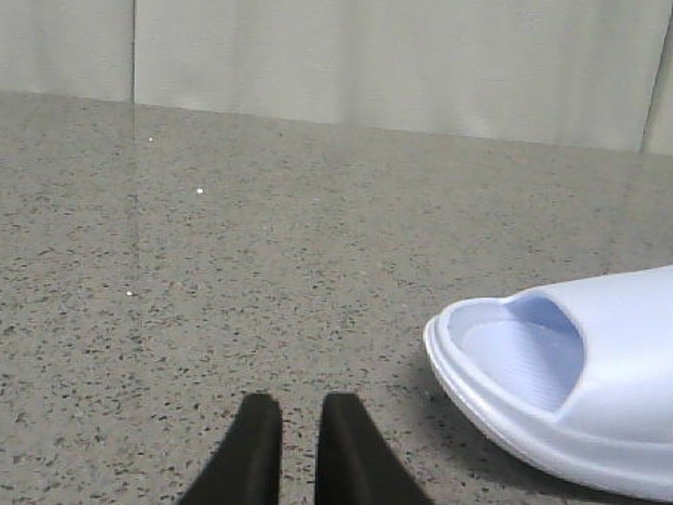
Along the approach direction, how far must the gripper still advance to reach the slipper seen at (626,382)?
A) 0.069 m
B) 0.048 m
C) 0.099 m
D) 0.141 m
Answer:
C
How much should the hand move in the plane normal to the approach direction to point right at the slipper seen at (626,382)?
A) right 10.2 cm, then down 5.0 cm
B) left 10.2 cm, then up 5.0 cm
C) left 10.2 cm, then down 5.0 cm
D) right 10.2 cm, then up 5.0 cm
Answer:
A
